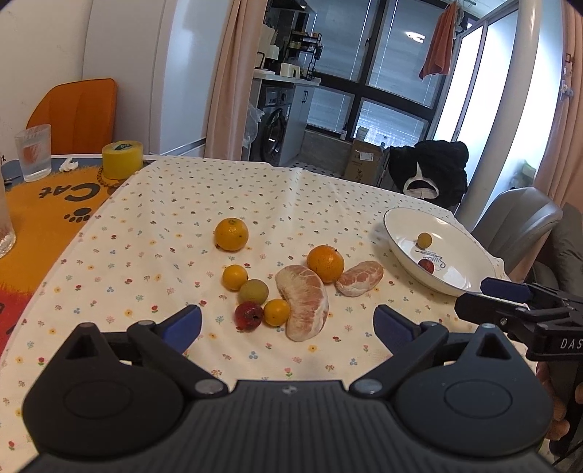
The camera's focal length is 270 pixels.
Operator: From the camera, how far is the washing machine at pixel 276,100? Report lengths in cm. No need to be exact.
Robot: 169 centimeters
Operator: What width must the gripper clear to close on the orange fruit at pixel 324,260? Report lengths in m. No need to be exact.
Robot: 0.04 meters
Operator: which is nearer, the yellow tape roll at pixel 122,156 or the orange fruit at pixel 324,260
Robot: The orange fruit
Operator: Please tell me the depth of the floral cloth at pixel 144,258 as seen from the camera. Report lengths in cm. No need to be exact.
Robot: 26 centimeters
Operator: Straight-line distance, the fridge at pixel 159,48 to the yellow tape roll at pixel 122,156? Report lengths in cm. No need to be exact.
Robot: 60 centimeters
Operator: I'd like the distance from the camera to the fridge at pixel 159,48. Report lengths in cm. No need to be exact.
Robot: 66 centimeters
